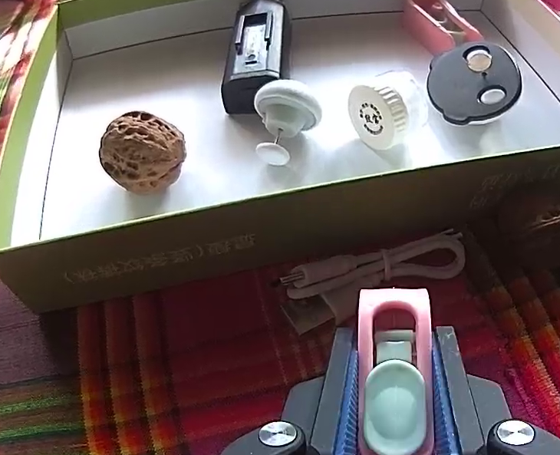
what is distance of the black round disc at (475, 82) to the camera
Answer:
Approximately 0.179 metres.
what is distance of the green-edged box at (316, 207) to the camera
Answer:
Approximately 0.130 metres.
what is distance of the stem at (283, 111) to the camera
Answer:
Approximately 0.168 metres.
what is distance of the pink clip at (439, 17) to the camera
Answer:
Approximately 0.217 metres.
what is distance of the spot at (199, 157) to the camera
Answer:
Approximately 0.179 metres.
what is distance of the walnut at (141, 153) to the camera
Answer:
Approximately 0.151 metres.
